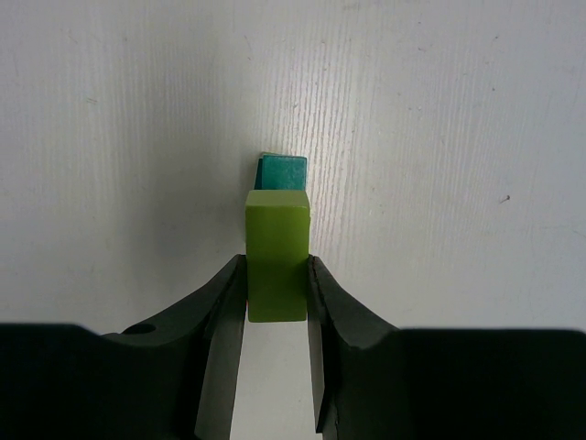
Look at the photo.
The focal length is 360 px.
Taking 0.2 m as the threshold, is pixel (x=364, y=192) beyond it from the camera?

yep

When you look at this photo, can you tell me which of the two, pixel (x=288, y=369) or pixel (x=104, y=129), is positioned farther away from the camera that took it?

pixel (x=288, y=369)

distance camera pixel (x=450, y=200)

0.292 m

Work out how far pixel (x=460, y=324) is from the camera's viewpoint.

0.318 m

